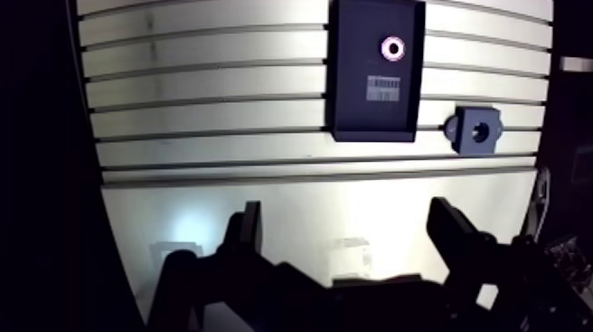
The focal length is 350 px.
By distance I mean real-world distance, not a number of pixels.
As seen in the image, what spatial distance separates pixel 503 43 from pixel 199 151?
52.8 cm

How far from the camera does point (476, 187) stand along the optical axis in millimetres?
561

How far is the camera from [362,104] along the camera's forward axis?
495 millimetres

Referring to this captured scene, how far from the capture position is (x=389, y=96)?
49.4cm

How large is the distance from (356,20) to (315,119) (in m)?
0.158

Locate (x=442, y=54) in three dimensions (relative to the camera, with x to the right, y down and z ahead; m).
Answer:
(0.225, -0.170, 0.480)

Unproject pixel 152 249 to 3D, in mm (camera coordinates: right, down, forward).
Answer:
(-251, 145, 557)

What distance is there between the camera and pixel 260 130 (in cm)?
51.3

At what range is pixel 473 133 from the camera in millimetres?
531

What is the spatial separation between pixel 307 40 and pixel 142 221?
390 millimetres

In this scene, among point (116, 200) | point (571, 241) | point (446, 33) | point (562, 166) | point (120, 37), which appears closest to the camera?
point (120, 37)

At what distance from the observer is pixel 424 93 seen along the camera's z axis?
0.502 metres

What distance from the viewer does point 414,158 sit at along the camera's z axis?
21.47 inches

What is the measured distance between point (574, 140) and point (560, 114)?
0.844ft

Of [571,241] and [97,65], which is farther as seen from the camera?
[571,241]

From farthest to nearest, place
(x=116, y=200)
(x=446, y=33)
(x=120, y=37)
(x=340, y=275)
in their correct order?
1. (x=340, y=275)
2. (x=116, y=200)
3. (x=446, y=33)
4. (x=120, y=37)

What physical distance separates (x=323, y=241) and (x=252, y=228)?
0.454 metres

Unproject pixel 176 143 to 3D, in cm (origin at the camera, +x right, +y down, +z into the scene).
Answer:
(-18.2, -3.5, 50.6)

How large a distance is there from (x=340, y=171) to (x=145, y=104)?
1.047 ft

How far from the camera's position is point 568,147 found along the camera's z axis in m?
1.625

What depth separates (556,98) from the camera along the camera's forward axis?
150.0 centimetres

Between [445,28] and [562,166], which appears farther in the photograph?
[562,166]

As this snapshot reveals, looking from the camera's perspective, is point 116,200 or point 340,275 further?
point 340,275
